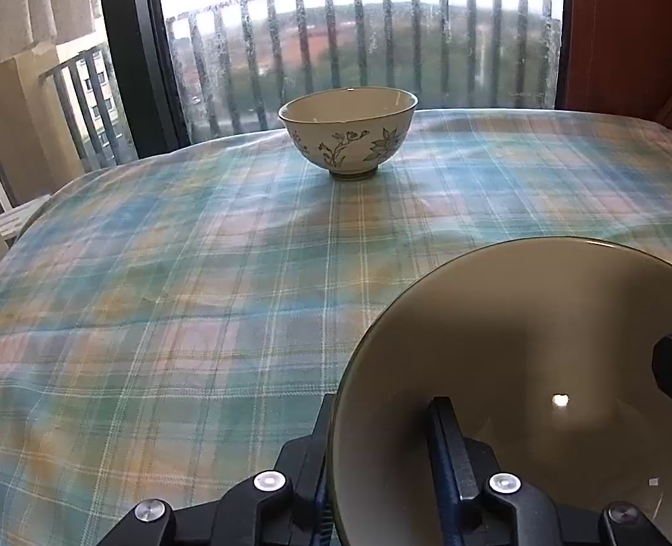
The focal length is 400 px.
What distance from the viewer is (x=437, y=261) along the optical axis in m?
0.26

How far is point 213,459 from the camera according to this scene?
6.57 inches

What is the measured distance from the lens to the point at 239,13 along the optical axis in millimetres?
558

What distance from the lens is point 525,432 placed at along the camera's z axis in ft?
0.40

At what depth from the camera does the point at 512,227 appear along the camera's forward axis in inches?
10.98

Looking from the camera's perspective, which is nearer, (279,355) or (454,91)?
(279,355)

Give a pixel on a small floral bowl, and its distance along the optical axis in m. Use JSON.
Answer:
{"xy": [348, 131], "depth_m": 0.303}

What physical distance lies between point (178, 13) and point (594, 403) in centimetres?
76.7

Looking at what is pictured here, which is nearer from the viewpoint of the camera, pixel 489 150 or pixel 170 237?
pixel 170 237

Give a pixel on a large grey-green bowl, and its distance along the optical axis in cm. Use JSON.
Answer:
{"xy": [538, 369], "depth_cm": 12.1}

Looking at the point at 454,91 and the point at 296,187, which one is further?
the point at 454,91

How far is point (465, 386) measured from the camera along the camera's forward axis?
11.8cm

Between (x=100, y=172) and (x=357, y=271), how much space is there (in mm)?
481

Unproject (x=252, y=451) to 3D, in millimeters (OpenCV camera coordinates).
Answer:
(-41, 81, 169)

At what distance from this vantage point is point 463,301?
4.57 inches

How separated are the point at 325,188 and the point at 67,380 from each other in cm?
26.5

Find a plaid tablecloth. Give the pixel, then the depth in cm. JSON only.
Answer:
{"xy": [155, 292], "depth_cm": 27.1}

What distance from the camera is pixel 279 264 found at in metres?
0.28

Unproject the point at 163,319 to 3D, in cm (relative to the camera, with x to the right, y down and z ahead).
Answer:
(-11.6, 2.9, 24.7)

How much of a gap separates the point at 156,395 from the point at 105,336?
0.251 feet
